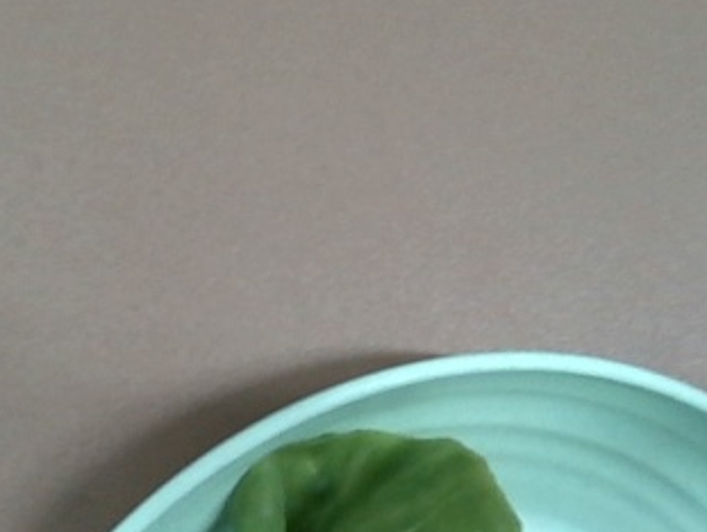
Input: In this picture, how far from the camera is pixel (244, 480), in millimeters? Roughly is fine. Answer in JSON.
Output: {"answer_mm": 147}
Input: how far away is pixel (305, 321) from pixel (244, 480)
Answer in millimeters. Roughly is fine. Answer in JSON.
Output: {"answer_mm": 35}
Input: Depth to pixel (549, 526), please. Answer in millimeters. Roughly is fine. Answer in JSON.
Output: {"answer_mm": 170}
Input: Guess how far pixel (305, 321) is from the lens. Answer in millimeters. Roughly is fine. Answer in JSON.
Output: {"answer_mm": 169}
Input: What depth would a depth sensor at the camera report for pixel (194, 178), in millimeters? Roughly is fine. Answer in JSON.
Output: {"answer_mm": 166}
